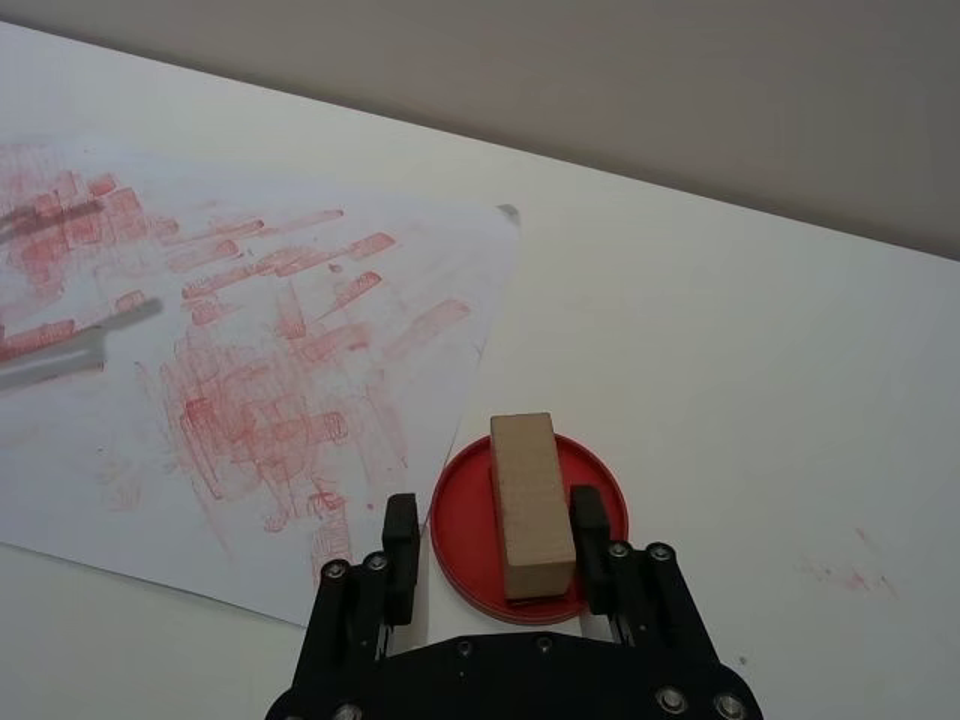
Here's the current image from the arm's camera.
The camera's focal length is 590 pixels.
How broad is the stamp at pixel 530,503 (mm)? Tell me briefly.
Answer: Roughly 20 mm.
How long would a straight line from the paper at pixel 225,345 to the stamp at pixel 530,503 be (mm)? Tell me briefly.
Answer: The distance is about 152 mm.
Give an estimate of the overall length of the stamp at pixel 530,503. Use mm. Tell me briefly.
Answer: Somewhere around 52 mm.
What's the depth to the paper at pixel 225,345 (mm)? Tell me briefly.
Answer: About 246 mm.
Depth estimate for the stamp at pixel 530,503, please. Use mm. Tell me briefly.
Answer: Estimated at 165 mm.
